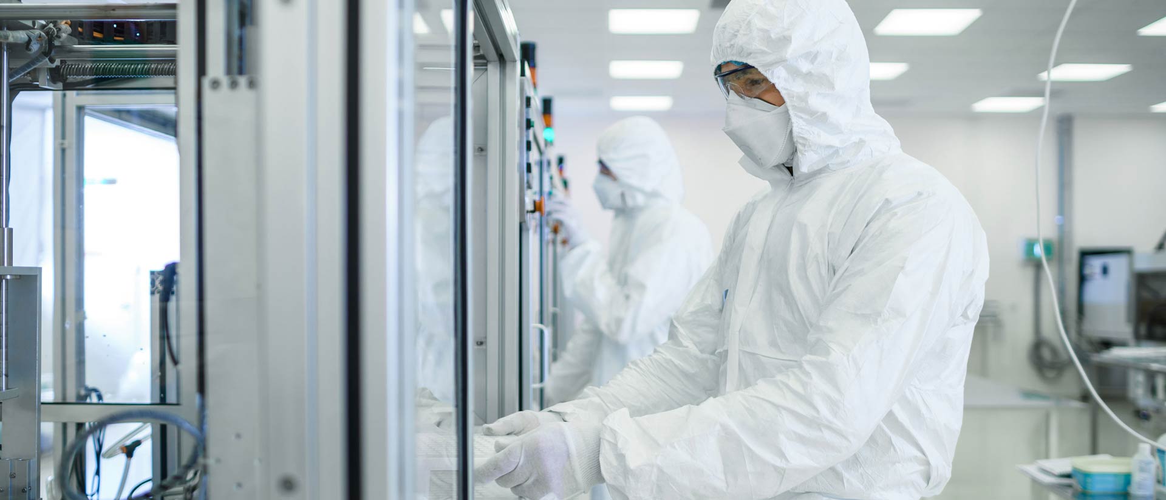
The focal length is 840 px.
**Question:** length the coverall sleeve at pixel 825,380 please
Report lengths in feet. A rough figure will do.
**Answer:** 2 ft

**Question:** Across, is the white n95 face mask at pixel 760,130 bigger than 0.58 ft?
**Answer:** no

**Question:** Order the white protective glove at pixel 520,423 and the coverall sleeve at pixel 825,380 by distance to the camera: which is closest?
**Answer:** the coverall sleeve

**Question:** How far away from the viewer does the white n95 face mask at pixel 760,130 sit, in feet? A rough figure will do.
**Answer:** 4 ft

